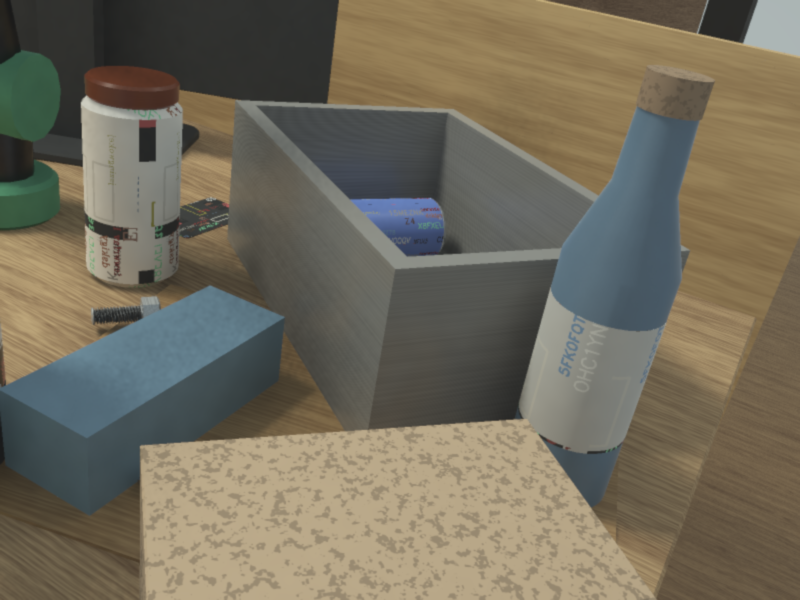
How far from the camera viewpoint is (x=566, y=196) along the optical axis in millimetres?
551

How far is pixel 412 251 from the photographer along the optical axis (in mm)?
654

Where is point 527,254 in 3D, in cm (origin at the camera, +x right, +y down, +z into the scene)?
(7.0, -2.5, 42.5)

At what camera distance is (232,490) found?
0.877 feet

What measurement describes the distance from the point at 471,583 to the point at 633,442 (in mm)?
279

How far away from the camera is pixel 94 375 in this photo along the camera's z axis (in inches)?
15.33

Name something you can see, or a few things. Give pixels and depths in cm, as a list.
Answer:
- bottle (615, 288): 36.4 cm
- block (137, 394): 38.1 cm

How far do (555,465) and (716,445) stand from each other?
1.789 m

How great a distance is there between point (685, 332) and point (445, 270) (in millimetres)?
336

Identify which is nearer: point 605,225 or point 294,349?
point 605,225

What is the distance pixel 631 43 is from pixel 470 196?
0.318 m

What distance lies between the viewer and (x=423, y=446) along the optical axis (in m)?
0.305

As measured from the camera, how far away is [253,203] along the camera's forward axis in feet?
1.932

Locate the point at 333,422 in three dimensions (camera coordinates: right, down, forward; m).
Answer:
(-0.040, 0.073, 0.462)

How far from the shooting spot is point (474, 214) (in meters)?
0.660

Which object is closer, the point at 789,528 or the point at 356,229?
the point at 356,229

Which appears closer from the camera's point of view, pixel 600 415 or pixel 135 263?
pixel 600 415

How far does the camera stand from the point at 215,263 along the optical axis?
62.7 centimetres
